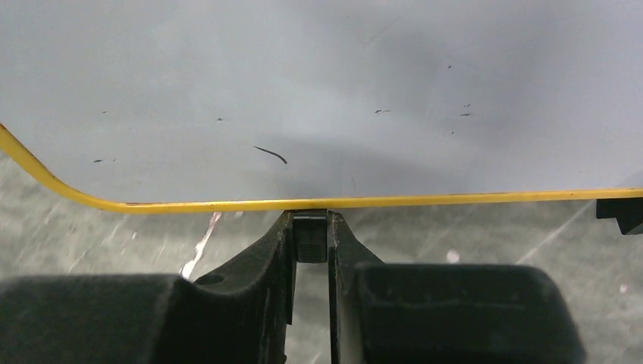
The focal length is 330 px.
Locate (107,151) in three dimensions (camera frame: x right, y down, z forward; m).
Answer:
(-0.075, -0.010, 0.111)

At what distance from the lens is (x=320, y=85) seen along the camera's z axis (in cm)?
9.8

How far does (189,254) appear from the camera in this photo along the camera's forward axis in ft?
0.531

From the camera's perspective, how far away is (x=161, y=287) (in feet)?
0.114

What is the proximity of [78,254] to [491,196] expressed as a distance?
7.60 inches

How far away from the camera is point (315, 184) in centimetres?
12.7

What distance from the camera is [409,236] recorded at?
169 millimetres

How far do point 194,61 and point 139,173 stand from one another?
5.2 centimetres

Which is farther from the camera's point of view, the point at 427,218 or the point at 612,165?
the point at 427,218

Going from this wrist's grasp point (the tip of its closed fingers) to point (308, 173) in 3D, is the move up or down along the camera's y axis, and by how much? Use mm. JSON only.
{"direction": "up", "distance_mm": 21}

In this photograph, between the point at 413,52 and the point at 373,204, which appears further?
the point at 373,204

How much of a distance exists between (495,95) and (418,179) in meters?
0.040

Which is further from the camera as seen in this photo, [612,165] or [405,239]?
[405,239]

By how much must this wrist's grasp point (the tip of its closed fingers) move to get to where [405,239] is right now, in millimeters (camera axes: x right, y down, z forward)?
(46, 11, 19)

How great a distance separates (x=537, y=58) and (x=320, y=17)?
6.4 centimetres

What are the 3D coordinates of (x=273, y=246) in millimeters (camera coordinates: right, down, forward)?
(-16, 19, 98)

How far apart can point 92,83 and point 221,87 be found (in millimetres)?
37

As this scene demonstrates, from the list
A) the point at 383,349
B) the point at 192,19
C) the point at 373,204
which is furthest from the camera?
the point at 373,204

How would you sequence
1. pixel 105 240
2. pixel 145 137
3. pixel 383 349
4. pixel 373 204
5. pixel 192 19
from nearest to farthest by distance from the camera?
pixel 383 349
pixel 192 19
pixel 145 137
pixel 373 204
pixel 105 240

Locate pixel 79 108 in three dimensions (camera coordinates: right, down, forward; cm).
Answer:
(-7.6, -2.2, 9.9)

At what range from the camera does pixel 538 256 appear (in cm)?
17.3

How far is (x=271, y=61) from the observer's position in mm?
92

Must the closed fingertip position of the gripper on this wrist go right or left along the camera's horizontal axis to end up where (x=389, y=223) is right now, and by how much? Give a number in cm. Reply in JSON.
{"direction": "right", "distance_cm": 3.7}

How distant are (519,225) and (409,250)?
0.199ft

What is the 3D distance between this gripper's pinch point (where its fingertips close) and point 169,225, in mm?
73

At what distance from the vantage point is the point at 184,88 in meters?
0.097

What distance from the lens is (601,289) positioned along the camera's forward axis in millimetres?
176
